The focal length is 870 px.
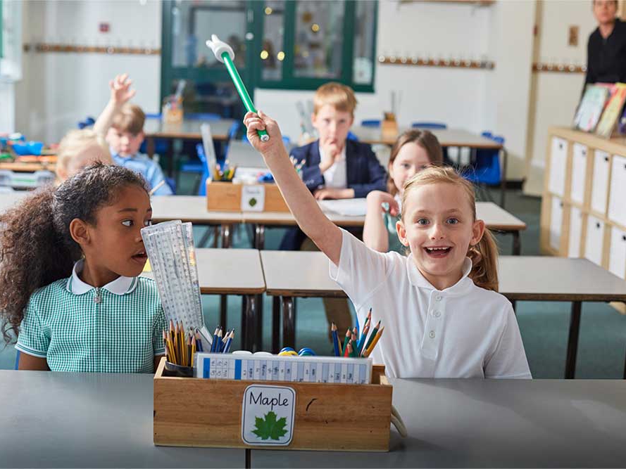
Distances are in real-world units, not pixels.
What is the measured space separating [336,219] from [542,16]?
5659 millimetres

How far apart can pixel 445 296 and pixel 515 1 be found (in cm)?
711

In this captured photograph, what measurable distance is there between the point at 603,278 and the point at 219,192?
1.60 m

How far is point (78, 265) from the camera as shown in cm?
194

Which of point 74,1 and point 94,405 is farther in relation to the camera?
point 74,1

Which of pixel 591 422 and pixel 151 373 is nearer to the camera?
pixel 591 422

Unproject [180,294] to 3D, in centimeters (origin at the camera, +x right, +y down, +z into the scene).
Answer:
(-21, 10, 138)

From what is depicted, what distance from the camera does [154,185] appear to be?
14.0 feet

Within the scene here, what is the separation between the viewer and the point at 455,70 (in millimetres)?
9193

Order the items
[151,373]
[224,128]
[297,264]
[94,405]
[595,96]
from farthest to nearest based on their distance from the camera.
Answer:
1. [224,128]
2. [595,96]
3. [297,264]
4. [151,373]
5. [94,405]

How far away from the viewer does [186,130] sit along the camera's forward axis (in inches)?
270

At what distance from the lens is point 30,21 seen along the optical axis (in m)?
8.87

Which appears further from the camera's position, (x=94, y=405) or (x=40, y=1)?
(x=40, y=1)

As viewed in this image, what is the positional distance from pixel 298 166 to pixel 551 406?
99.9 inches

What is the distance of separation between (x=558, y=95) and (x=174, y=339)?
25.8ft

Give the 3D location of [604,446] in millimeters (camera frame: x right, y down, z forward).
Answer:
(445, 323, 1330)

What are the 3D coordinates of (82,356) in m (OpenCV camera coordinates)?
(-0.49, 0.26, 1.84)

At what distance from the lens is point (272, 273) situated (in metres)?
2.74

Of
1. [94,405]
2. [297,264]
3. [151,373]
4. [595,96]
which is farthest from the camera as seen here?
[595,96]

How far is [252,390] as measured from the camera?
126cm

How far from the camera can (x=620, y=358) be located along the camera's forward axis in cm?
393

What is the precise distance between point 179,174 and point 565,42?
418 cm

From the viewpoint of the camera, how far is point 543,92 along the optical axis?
858 cm
